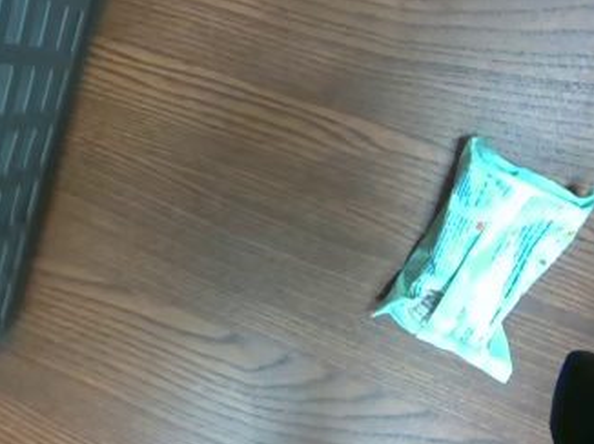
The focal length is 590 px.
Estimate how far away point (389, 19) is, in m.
0.358
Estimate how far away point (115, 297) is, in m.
0.423
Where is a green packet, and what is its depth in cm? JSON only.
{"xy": [503, 230], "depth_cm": 34.1}
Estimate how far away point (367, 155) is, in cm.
37.0
